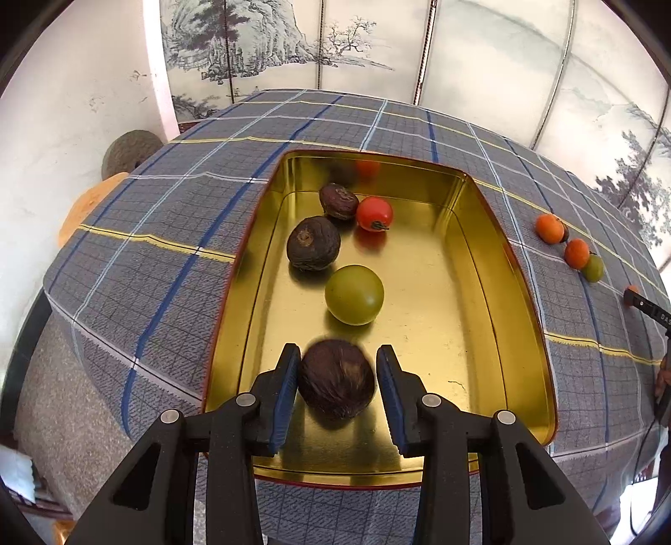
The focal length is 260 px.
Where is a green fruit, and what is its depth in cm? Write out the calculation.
Pixel: (352, 292)
Opposite edges: (329, 279), (379, 310)
Span in pixels = √((379 − 329)² + (310 − 279)²) = 59 px
Physical span ≈ 3.6 cm
Depth = focal length × physical span / span in pixels = 260 × 3.6 / 59 = 15.9 cm
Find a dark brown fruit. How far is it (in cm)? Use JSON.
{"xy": [336, 381], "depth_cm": 10.6}
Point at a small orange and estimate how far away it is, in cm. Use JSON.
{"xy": [550, 229], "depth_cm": 22.4}
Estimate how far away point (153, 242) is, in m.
0.202
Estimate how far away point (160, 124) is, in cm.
115.0
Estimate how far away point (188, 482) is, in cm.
4.8
